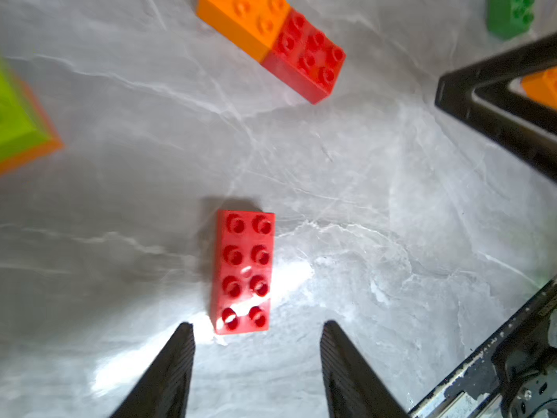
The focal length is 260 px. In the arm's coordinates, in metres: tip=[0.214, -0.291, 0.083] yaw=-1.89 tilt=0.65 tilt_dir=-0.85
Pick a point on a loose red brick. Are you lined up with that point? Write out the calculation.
Loose red brick: at (242, 271)
Where the gripper would land, going straight down: (222, 294)
Gap right in the image ≈ 0.011 m
Gap up in the image ≈ 0.010 m
Image right, in the arm's axes = (cos(yaw), sin(yaw)) = (cos(-1.89), sin(-1.89)) = (-0.314, -0.949)
Image up, in the arm's axes = (-sin(yaw), cos(yaw)) = (0.949, -0.314)
Move = gap right × image right + gap up × image up = 0.011 × (-0.314, -0.949) + 0.010 × (0.949, -0.314) = (0.006, -0.014) m
Target = tip + move = (0.214, -0.291) + (0.006, -0.014) = (0.220, -0.305) m
Distance to move = √(0.006² + (-0.014)²) = 0.015 m
Lined up (within 0.02 m)? 0.015 < 0.02, so yes
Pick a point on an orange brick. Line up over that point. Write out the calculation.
Orange brick: at (552, 89)
Where the gripper would land, going straight down: (222, 294)
Gap right in the image ≈ 0.345 m
Gap up in the image ≈ 0.158 m
Image right, in the arm's axes = (cos(yaw), sin(yaw)) = (cos(-1.89), sin(-1.89)) = (-0.314, -0.949)
Image up, in the arm's axes = (-sin(yaw), cos(yaw)) = (0.949, -0.314)
Move = gap right × image right + gap up × image up = 0.345 × (-0.314, -0.949) + 0.158 × (0.949, -0.314) = (0.042, -0.377) m
Target = tip + move = (0.214, -0.291) + (0.042, -0.377) = (0.256, -0.668) m
Distance to move = √(0.042² + (-0.377)²) = 0.379 m
Lined up already (within 0.02 m)? 0.379 ≥ 0.02, so no
